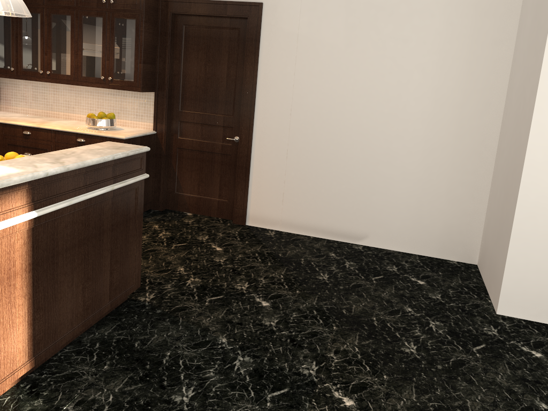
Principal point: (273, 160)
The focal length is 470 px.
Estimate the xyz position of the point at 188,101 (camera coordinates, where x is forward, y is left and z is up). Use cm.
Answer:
(522, 95, 65)

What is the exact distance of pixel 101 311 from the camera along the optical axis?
2892mm

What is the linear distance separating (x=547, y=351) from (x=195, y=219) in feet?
11.3

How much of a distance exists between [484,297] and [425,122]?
164 cm

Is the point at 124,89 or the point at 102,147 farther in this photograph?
the point at 124,89

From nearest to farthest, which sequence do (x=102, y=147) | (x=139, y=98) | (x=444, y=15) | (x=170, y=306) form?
1. (x=102, y=147)
2. (x=170, y=306)
3. (x=444, y=15)
4. (x=139, y=98)

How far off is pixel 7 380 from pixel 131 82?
3297 millimetres

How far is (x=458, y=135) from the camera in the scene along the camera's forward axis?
4433 millimetres

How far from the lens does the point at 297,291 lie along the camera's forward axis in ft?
12.0

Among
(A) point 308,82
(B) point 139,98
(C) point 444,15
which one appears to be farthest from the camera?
(B) point 139,98

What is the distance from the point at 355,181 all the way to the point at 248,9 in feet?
6.69

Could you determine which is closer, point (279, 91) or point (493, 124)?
point (493, 124)

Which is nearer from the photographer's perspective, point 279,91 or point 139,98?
point 279,91

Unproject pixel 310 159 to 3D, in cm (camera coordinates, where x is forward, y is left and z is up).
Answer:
(485, -37, 1)

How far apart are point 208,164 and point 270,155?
0.76 m

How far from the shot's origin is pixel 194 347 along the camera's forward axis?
282cm

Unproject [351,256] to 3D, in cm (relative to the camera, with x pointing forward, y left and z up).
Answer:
(451, -74, -91)

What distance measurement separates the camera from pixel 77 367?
2.54 metres

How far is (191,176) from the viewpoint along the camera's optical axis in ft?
17.5

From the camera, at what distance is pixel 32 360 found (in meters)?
2.35

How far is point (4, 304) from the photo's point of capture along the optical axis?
2143mm

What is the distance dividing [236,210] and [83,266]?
2.56 meters

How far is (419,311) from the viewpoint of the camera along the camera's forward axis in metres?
3.52
